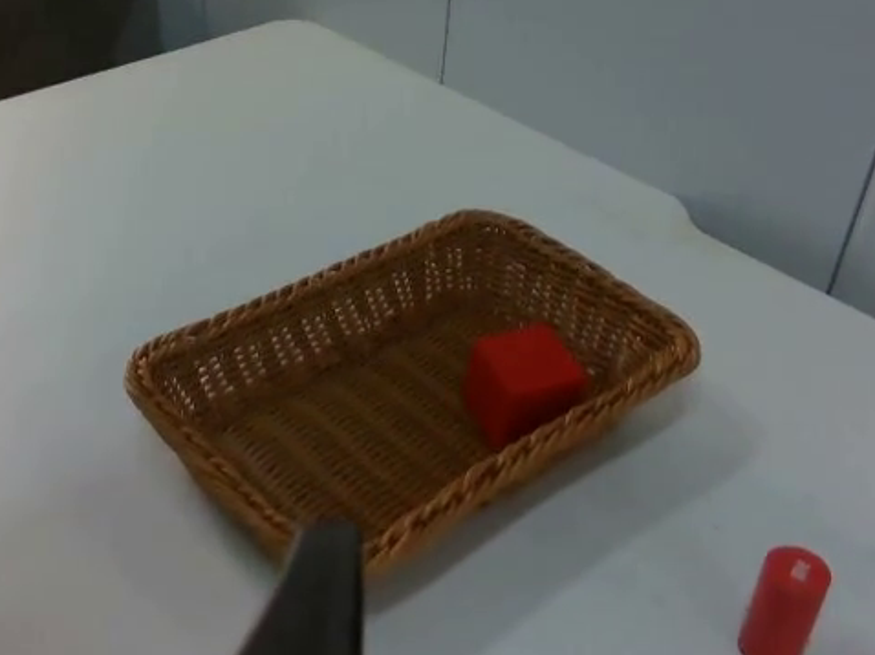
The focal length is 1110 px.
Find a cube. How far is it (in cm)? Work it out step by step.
Position in the image: (524, 383)
Edge pixels: (467, 407), (570, 348)
Size in the image = √((570 − 467)² + (407 − 348)²) = 119 px
True size ≈ 6.9 cm
Distance = focal length × true size / size in the image = 1110 × 6.9 / 119 = 64.4 cm
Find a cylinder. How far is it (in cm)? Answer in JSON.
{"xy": [784, 610], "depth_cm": 51.1}
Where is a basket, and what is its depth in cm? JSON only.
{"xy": [293, 308], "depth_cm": 67.2}
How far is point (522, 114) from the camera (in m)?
1.019
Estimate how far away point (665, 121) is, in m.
0.901
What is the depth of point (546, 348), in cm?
63.3
